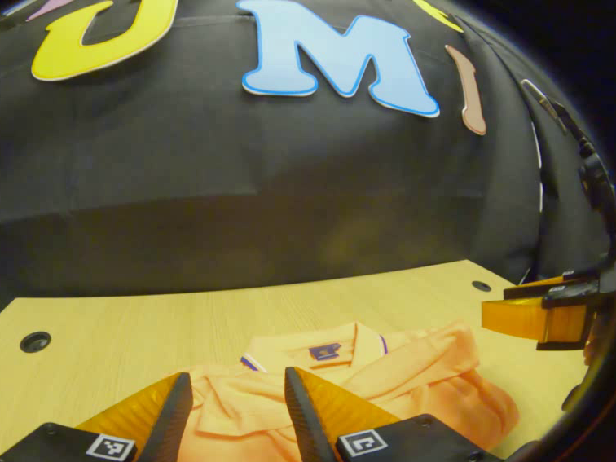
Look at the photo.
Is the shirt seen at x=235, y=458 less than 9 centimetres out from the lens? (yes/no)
No.
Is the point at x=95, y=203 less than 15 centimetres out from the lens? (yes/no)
No.
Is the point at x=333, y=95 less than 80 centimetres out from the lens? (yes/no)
Yes.
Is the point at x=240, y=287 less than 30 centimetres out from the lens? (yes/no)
No.
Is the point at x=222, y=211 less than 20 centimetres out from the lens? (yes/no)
No.
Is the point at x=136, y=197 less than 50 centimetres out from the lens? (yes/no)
Yes.
